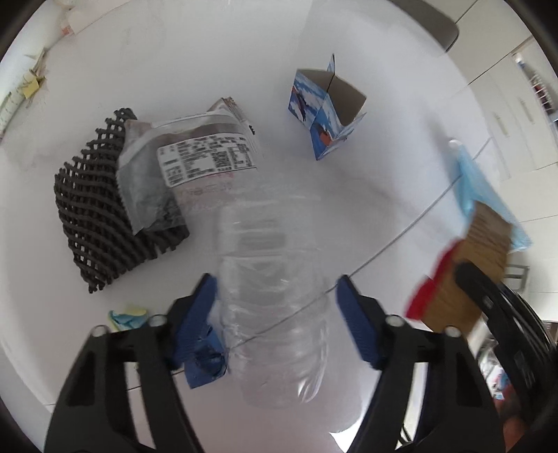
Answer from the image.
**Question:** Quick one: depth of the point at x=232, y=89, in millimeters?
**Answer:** 156 millimeters

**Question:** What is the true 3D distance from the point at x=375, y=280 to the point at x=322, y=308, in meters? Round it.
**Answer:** 0.05 meters

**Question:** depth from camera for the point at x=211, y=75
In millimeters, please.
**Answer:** 156 millimeters

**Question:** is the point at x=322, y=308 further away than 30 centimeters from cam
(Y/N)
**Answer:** N

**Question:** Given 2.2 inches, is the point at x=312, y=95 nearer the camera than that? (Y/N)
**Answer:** N

